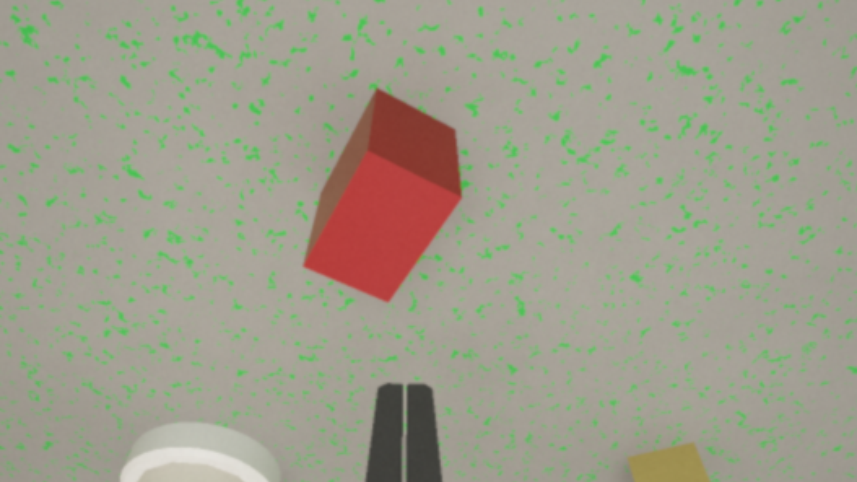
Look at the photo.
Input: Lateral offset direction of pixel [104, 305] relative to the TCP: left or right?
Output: left
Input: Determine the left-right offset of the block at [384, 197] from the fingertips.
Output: 0.7 cm left
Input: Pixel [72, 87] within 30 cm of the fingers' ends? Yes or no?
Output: yes
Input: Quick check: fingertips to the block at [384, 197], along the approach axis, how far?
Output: 7.3 cm
